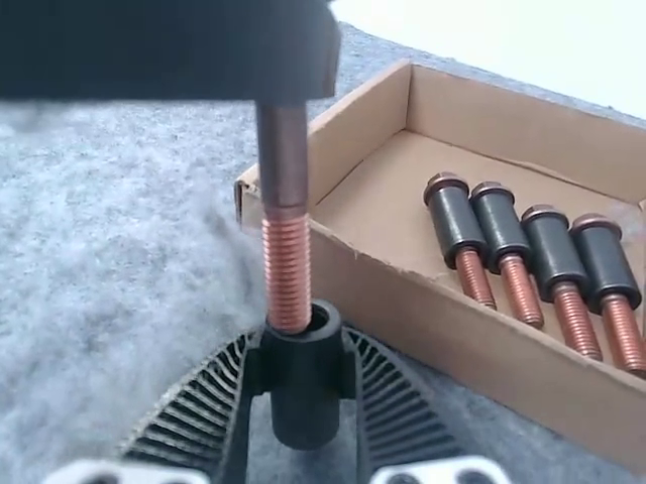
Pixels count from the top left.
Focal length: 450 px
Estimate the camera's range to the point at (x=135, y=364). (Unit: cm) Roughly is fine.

14 cm

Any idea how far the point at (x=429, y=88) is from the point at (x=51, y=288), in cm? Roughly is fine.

21 cm

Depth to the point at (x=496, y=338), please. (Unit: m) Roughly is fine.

0.13 m

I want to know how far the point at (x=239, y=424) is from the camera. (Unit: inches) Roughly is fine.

4 in

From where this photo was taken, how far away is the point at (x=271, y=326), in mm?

104 mm

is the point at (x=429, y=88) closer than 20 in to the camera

Yes

